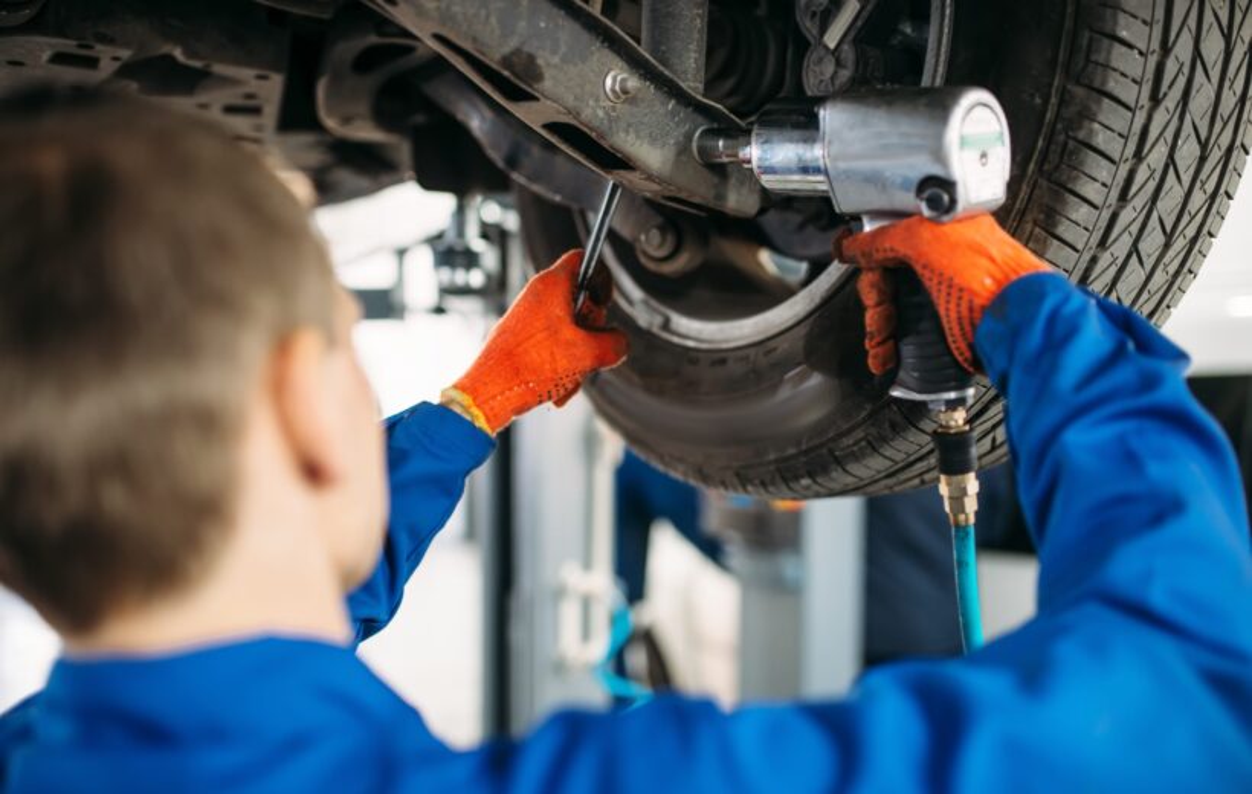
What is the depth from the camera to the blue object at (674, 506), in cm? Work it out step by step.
Edge pixels: (632, 453), (632, 605)
True span across the line of sight ≈ 37.9 cm
Span in pixels = 605 − 453 = 152 px
Focal length ≈ 1340 px
Distance = focal length × true span / span in pixels = 1340 × 37.9 / 152 = 334.1 cm
